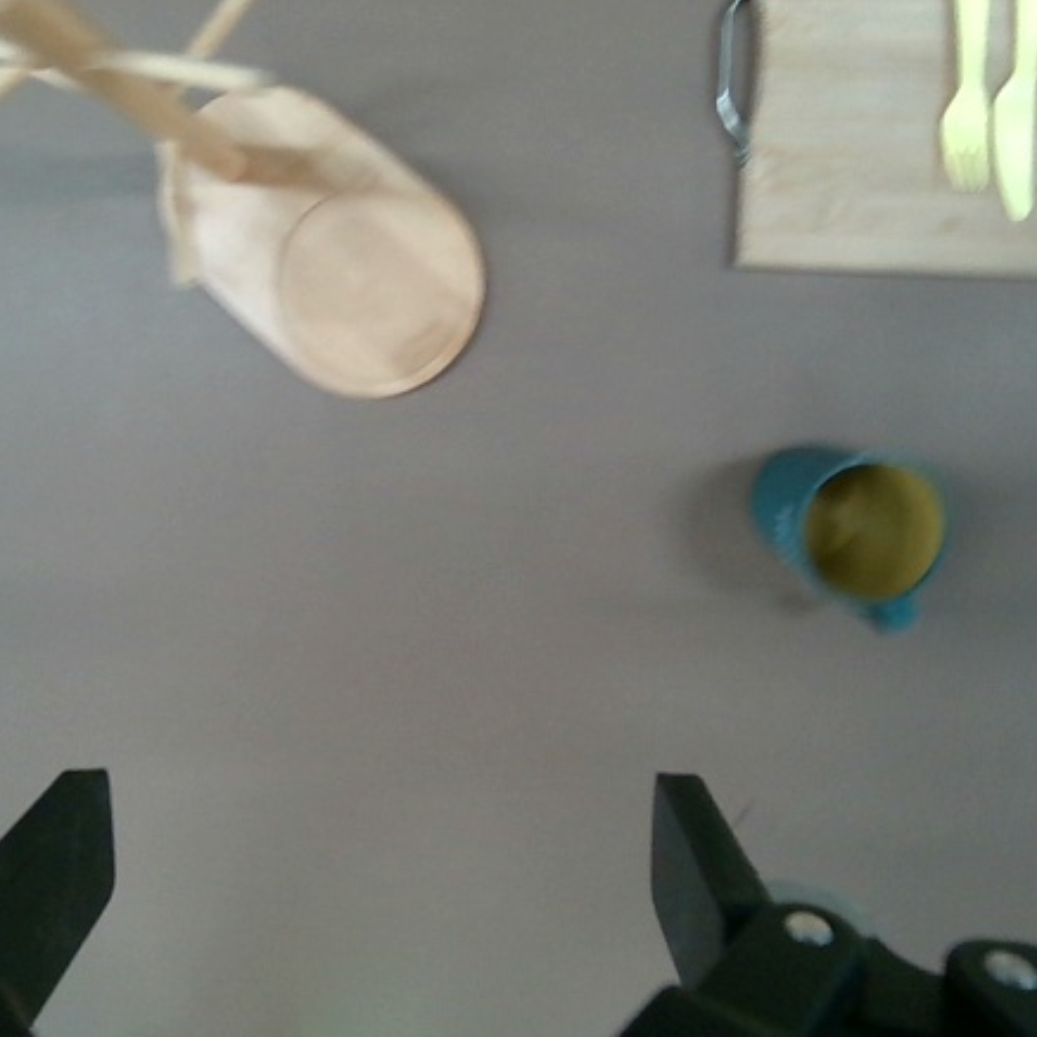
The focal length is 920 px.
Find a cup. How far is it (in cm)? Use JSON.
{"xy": [855, 520], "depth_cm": 56.7}
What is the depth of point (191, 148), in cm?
48.4
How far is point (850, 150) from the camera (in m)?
0.540
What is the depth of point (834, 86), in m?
0.535
